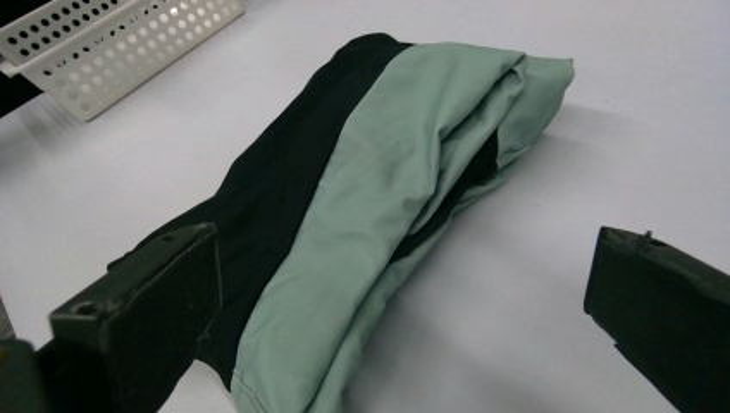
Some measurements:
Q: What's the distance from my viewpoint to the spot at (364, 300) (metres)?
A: 0.164m.
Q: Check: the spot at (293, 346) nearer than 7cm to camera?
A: No.
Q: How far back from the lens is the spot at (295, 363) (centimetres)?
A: 15.3cm.
